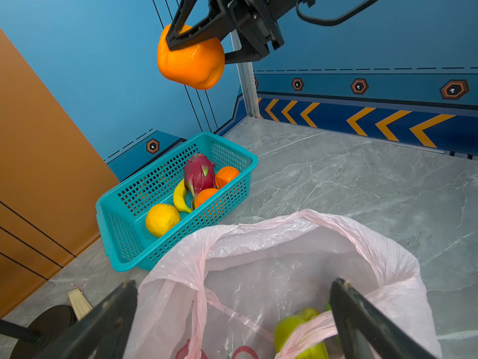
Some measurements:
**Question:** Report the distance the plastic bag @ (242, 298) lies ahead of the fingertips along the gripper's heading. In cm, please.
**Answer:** 16.9 centimetres.

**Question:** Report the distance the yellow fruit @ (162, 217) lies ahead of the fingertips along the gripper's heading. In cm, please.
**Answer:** 31.3 centimetres.

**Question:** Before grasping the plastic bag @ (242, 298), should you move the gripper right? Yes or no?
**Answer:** Yes.

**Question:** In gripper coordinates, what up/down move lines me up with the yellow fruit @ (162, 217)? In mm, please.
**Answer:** 199 millimetres down.

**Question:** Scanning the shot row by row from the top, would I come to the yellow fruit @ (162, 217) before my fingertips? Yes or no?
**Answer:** Yes.

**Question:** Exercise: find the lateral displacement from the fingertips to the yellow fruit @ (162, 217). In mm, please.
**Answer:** 160 millimetres left.

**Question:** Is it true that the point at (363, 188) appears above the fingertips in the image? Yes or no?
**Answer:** Yes.

